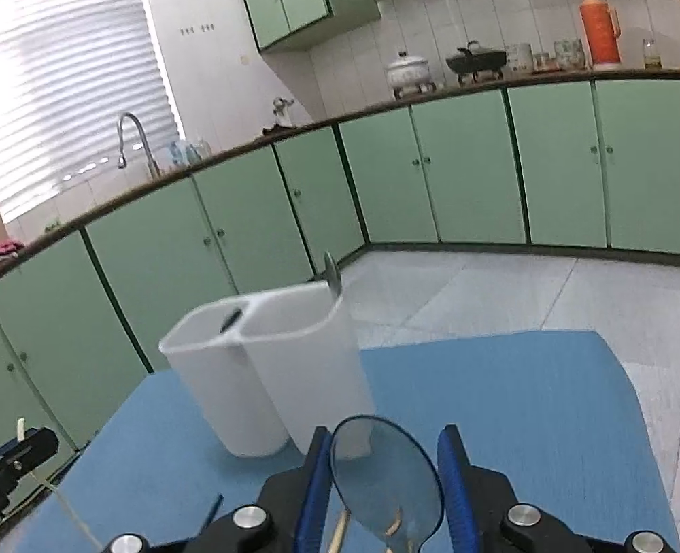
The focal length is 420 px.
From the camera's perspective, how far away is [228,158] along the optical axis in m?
1.702

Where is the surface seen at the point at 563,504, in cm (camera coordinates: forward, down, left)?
(20.8, 14.2, -14.0)

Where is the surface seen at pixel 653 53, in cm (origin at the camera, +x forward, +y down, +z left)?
(106.7, -90.1, -112.1)

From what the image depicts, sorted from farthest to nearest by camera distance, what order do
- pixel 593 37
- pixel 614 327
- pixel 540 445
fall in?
pixel 593 37, pixel 614 327, pixel 540 445

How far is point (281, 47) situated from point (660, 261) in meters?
2.435

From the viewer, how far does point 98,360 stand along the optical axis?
1334 millimetres

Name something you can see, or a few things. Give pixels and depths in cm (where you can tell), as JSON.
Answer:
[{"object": "holder", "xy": [277, 371], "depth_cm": 28.1}, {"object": "clear blue-tinted plastic spoon", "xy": [389, 483]}]

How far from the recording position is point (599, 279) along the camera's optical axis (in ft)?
4.531

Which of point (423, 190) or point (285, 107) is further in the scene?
point (285, 107)

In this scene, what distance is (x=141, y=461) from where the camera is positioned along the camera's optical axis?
38.1 centimetres

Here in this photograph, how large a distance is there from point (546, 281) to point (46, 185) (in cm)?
223.4

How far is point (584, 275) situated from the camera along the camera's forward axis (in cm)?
145.4

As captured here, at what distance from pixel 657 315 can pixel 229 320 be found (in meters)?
1.346

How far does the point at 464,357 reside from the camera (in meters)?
0.389

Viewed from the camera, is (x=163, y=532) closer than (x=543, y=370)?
Yes

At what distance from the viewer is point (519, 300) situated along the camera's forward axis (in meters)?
1.430

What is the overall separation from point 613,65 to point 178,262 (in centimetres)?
184.9

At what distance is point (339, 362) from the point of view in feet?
0.918
